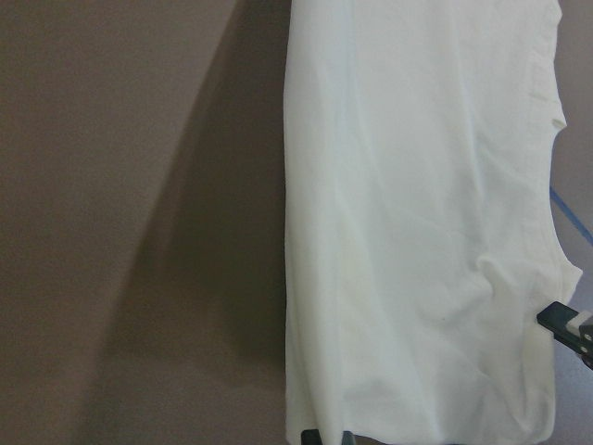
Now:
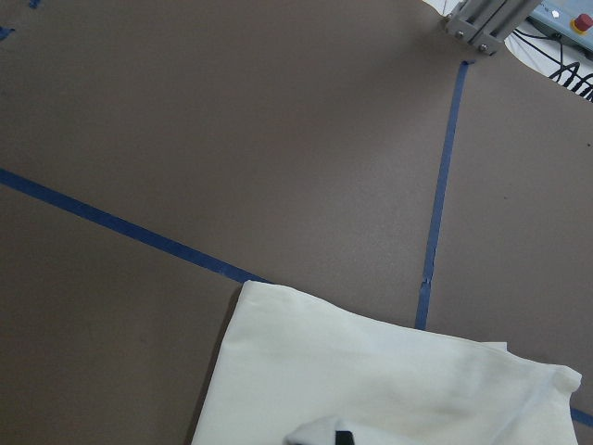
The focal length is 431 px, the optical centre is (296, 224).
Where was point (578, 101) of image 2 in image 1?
out of view
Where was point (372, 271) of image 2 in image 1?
out of view
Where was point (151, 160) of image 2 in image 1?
out of view
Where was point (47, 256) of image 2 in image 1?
out of view
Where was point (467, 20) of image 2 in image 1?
out of view
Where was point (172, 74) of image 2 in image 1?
out of view
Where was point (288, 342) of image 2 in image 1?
[362, 13]
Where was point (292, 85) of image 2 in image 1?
out of view
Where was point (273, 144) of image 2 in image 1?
out of view
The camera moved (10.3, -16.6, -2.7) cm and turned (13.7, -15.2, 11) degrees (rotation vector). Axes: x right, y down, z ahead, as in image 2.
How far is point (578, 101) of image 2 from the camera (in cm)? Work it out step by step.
In image 1: out of view, so can't triangulate
Depth by eye: about 55.0 cm
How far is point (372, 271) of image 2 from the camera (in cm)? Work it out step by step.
In image 1: out of view, so can't triangulate
Depth by eye: about 36.0 cm
